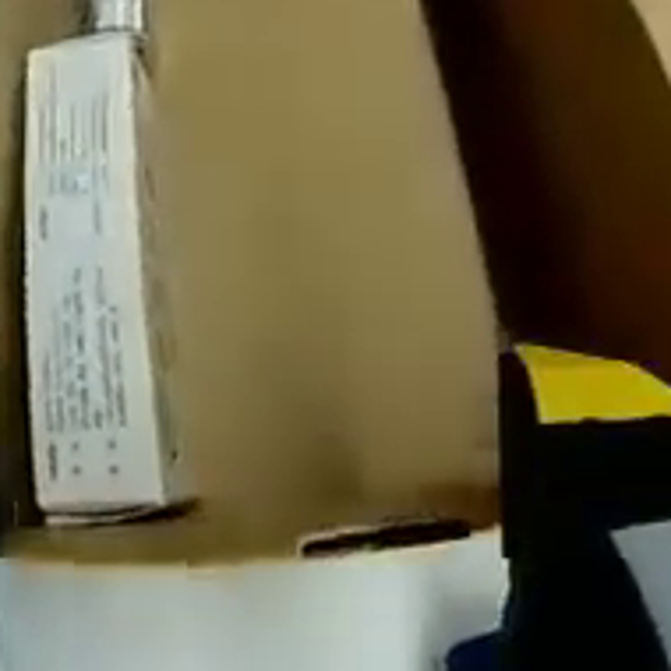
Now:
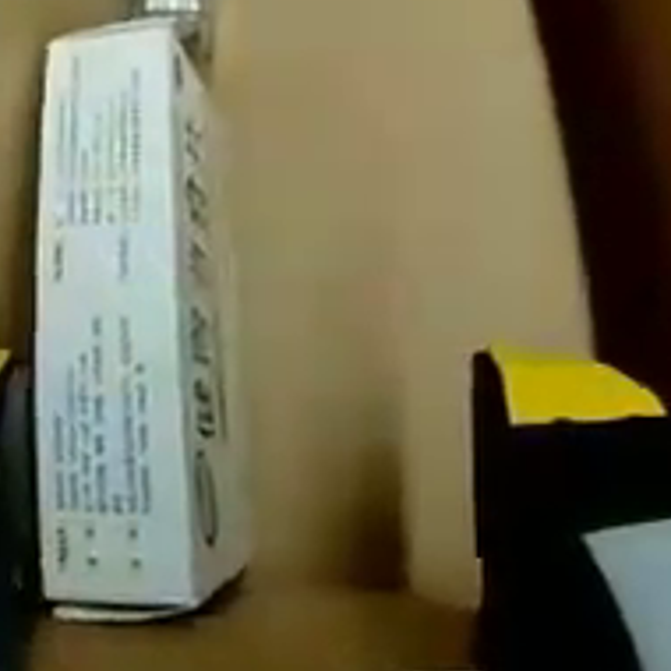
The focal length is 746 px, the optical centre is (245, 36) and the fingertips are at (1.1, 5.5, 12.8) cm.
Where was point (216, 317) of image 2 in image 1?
[163, 274]
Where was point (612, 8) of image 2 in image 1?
[494, 19]
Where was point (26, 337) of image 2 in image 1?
[11, 295]
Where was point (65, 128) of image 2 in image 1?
[45, 121]
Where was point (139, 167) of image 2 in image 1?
[107, 151]
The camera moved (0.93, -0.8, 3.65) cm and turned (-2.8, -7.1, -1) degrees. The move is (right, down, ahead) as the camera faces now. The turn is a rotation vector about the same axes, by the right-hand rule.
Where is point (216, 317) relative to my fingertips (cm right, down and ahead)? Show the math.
Same point in image 1: (163, 274)
Lens distortion: large, but it mostly cancels out here
With the camera's turn undone = (163, 274) rotated by (2.8, 7.1, 1) degrees = (253, 232)
Shift in y = 232 - 317 = -85 px
Pixels from centre = 232 - 36 = 196 px
Depth = (focal length * move down - pixels from centre * move ahead) / shift = (746 * (-0.8) - 196 * 3.65) / (-85) = (-596.8 - 715.4) / (-85) = -1312.2 / (-85) = 15.4 cm
Right of the camera ~ -0.6 cm
Down from the camera ~ 6.1 cm
Offset = (right, down, depth) - fingertips = (-0.6, 6.1, 15.4) - (1.1, 5.5, 12.8) = (-1.7, 0.6, 2.6) cm
Between the fingers? no
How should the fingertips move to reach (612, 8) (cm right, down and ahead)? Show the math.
Same point in image 1: (494, 19)
Lens distortion: large, but it mostly cancels out here
With the camera's turn undone = (494, 19) rotated by (2.8, 7.1, 1) degrees = (603, -14)
Shift in y = -14 - 8 = -22 px
Pixels from centre = -14 - 36 = -50 px
Depth = (focal length * move down - pixels from centre * move ahead) / shift = (746 * (-0.8) - (-50) * 3.65) / (-22) = (-596.8 - (-182.5)) / (-22) = -414.3 / (-22) = 18.8 cm
Right of the camera ~ 10.1 cm
Down from the camera ~ -0.8 cm
Offset = (right, down, depth) - fingertips = (10.1, -0.8, 18.8) - (1.1, 5.5, 12.8) = (9.0, -6.3, 6.0) cm
Between the fingers? no
